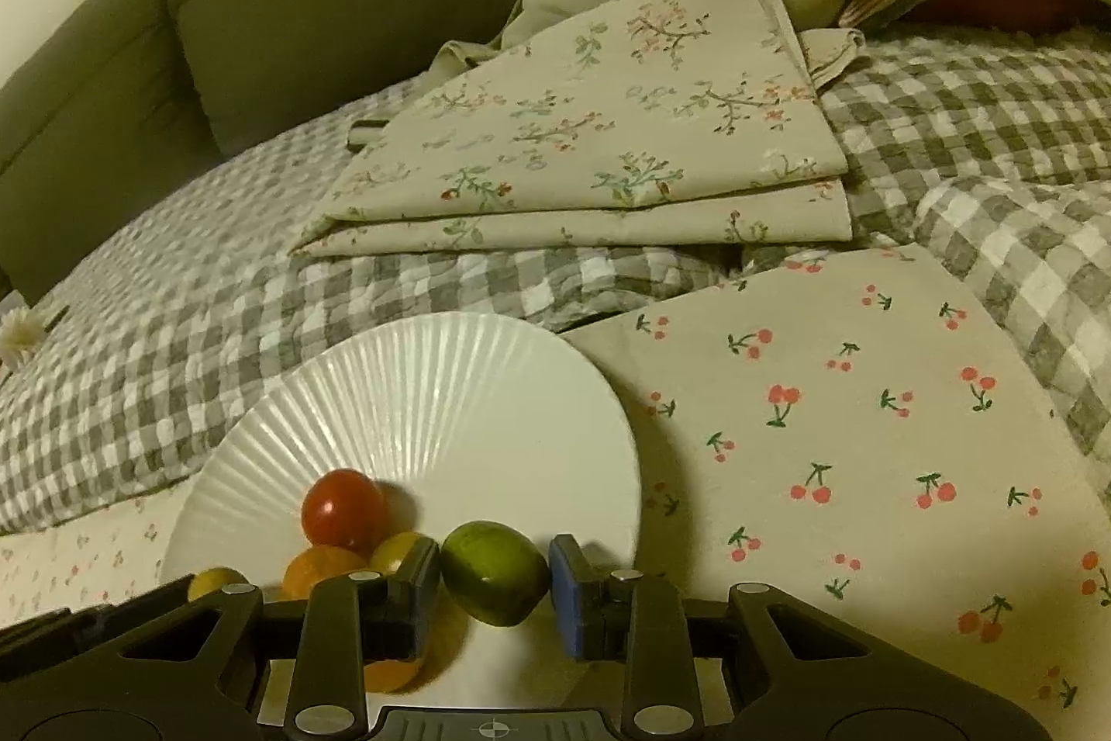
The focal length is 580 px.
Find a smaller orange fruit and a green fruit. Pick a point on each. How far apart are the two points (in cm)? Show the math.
Smaller orange fruit: pixel (315, 562), depth ≈ 20.2 cm
Green fruit: pixel (496, 573), depth ≈ 12.9 cm
Difference in the image plane ≈ 6.9 cm
Depth difference = 20.2 - 12.9 = 7.3 cm
Straight-line distance = sqrt(difference in the image plane^2 + depth difference^2) = sqrt(6.9^2 + 7.3^2) = 10.0 cm
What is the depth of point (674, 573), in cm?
18.1
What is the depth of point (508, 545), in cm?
13.4
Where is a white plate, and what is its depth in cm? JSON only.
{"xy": [484, 416], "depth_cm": 23.3}
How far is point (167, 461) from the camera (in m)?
0.318
